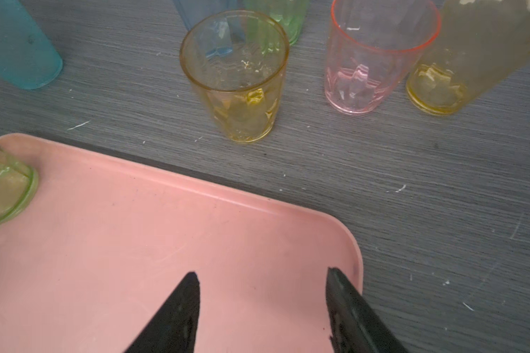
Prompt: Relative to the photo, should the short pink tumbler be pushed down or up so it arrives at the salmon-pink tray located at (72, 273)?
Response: Down.

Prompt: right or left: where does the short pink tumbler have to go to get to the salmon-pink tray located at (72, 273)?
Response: Left.

